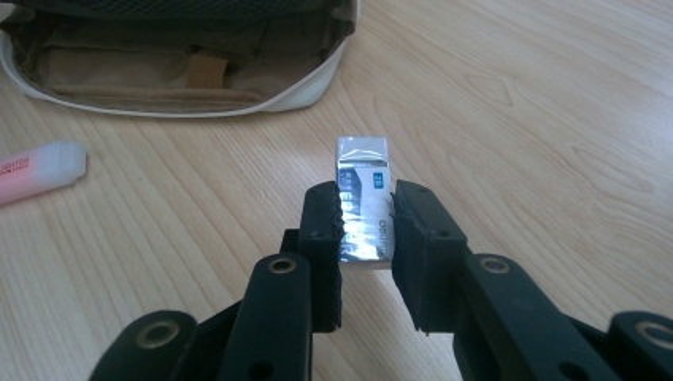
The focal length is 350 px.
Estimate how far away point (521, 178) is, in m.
0.165
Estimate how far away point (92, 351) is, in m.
0.142
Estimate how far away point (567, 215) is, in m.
0.155
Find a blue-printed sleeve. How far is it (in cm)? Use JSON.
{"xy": [364, 208], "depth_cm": 9.0}
